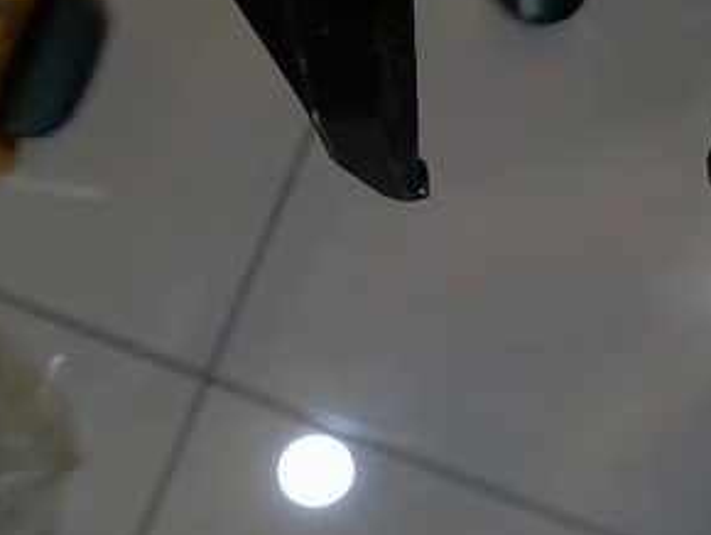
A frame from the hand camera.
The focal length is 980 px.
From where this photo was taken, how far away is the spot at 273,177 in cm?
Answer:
64.4
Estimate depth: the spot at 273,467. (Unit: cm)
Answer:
66.1
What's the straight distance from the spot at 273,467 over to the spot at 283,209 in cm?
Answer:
17.2
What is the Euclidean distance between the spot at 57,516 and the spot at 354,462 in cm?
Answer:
19.2
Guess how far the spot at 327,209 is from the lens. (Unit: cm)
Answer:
64.6
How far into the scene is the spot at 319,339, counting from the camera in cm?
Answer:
65.4
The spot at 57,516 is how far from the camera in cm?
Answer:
65.0
